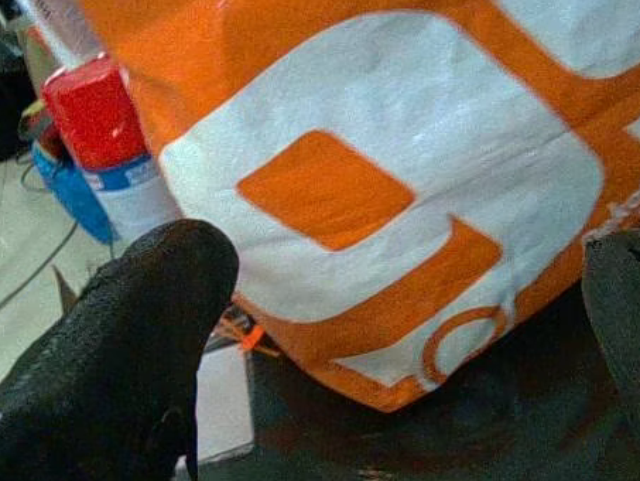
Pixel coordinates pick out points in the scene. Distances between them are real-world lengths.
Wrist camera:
Going straight from point (x=136, y=7) to point (x=211, y=255) covers 166 millimetres.
As for point (x=458, y=375) and point (x=211, y=255), the farther away is point (x=458, y=375).
Point (x=181, y=386) lies at a distance from point (x=493, y=27) of about 204 millimetres.
Point (x=137, y=409) is at a depth of 70 millimetres.
